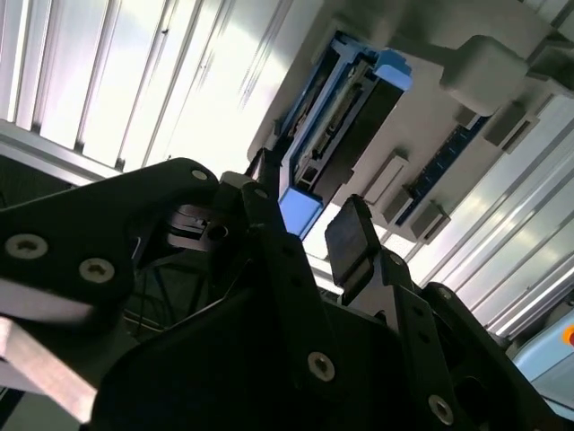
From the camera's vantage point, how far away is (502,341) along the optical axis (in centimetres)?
47.0

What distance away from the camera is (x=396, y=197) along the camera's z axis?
347mm

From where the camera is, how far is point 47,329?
6.0cm

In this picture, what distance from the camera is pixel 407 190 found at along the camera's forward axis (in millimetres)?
344

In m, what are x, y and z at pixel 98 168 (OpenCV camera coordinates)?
(-0.184, -0.045, 0.348)

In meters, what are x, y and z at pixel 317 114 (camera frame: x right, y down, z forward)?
(0.018, -0.056, 0.200)

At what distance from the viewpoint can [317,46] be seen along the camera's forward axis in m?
0.288

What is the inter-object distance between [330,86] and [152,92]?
7.49 inches

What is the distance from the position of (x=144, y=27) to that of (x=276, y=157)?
0.221 metres

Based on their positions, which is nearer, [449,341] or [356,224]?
[449,341]

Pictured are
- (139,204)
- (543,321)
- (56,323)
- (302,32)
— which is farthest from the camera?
(543,321)

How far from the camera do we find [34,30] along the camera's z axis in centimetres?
28.9

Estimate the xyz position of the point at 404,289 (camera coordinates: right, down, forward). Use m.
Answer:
(0.034, 0.021, 0.100)

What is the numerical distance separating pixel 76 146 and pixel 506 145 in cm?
39.4

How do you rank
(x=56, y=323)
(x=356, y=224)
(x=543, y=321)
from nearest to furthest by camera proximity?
(x=56, y=323) < (x=356, y=224) < (x=543, y=321)

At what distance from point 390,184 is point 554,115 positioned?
160 millimetres

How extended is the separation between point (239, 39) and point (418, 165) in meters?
0.195

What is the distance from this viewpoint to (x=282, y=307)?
0.235ft

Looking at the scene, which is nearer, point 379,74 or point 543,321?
point 379,74

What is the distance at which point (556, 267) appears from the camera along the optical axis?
0.410m

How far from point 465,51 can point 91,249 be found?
179mm

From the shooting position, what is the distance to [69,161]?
0.345 meters

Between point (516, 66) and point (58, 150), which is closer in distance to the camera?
point (516, 66)
